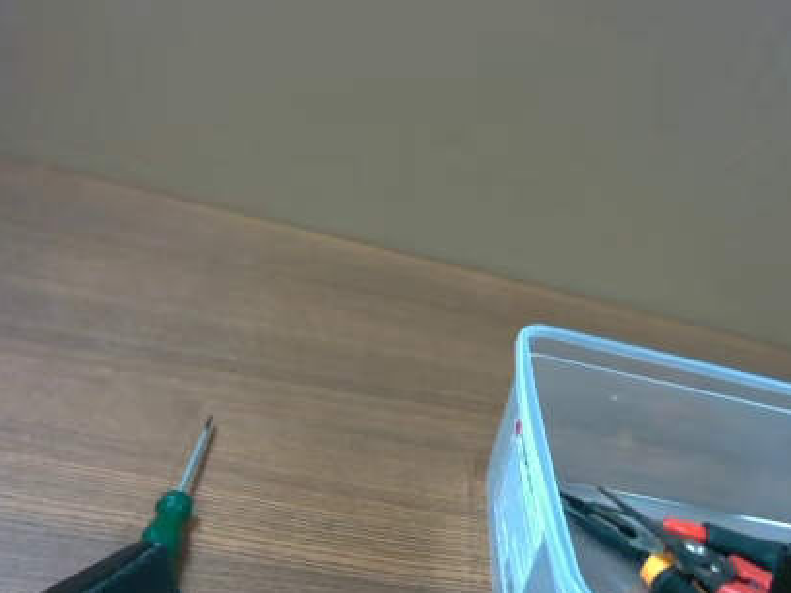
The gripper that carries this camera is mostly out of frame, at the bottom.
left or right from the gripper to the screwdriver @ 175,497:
left
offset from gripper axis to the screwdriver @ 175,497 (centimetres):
left 13.5; down 11.1
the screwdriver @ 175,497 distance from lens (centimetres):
28.1
